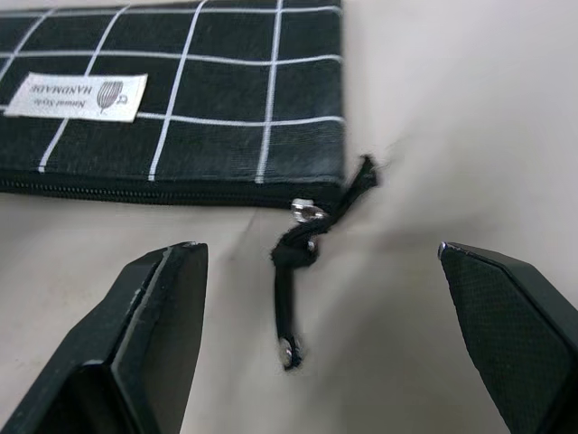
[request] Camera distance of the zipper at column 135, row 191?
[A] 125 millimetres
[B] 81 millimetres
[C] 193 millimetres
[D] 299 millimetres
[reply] [A]
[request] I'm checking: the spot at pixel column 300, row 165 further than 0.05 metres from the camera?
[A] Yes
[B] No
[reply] [A]
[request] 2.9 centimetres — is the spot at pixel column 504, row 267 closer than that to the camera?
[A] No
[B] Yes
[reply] [A]
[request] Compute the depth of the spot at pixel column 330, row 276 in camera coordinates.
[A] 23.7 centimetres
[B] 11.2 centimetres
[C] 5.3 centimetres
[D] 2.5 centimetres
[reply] [B]
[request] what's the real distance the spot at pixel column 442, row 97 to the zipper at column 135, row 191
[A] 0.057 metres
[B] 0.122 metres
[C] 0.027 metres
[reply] [B]
